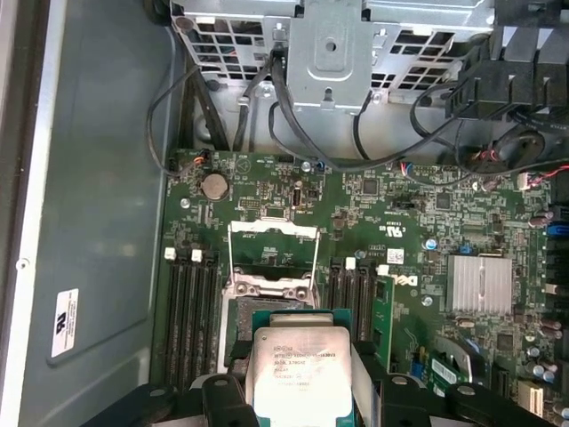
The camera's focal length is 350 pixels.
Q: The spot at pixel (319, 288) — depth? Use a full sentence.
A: The distance between the lens and the spot at pixel (319, 288) is 27cm.
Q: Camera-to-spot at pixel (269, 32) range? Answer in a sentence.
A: The camera's distance to the spot at pixel (269, 32) comes out to 22cm.
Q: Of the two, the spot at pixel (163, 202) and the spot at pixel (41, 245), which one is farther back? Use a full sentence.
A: Between the spot at pixel (163, 202) and the spot at pixel (41, 245), the one lying at greater depth is the spot at pixel (163, 202).
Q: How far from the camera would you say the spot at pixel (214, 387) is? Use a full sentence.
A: Measured from the camera, the spot at pixel (214, 387) is 11cm away.
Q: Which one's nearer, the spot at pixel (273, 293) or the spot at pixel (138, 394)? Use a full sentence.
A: Of the spot at pixel (273, 293) and the spot at pixel (138, 394), the lower depth value goes to the spot at pixel (138, 394).
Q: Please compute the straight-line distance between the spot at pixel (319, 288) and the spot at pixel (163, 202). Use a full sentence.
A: distance from the spot at pixel (319, 288) to the spot at pixel (163, 202) is roughly 14cm
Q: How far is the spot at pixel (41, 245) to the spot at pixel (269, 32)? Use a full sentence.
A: The 3D distance between the spot at pixel (41, 245) and the spot at pixel (269, 32) comes to 18cm.
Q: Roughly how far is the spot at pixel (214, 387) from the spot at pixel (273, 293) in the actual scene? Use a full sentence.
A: The Euclidean distance from the spot at pixel (214, 387) to the spot at pixel (273, 293) measures 16cm.
